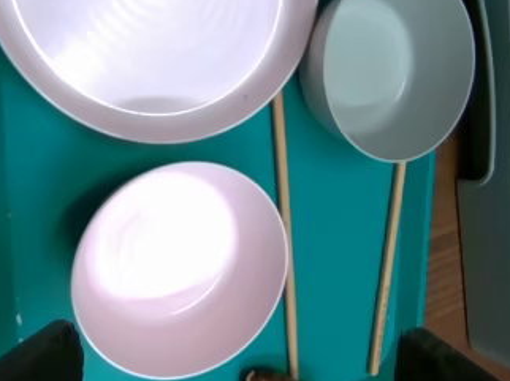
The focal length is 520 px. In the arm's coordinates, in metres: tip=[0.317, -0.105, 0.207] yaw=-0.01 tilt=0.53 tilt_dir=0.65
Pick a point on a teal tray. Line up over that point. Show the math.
Teal tray: pixel (51, 166)
Spot straight below the gripper: (79, 175)
Gap right in the image ≈ -0.015 m
Gap up in the image ≈ 0.006 m
Image right, in the arm's axes = (cos(yaw), sin(yaw)) = (cos(-0.01), sin(-0.01)) = (1.000, -0.010)
Image up, in the arm's axes = (-sin(yaw), cos(yaw)) = (0.010, 1.000)
Move = gap right × image right + gap up × image up = -0.015 × (1.000, -0.010) + 0.006 × (0.010, 1.000) = (-0.015, 0.006) m
Goal = tip + move = (0.317, -0.105) + (-0.015, 0.006) = (0.302, -0.099) m
Distance to move = √((-0.015)² + 0.006²) = 0.016 m
Lined up before the move (within 0.02 m)? 0.016 < 0.02, so yes
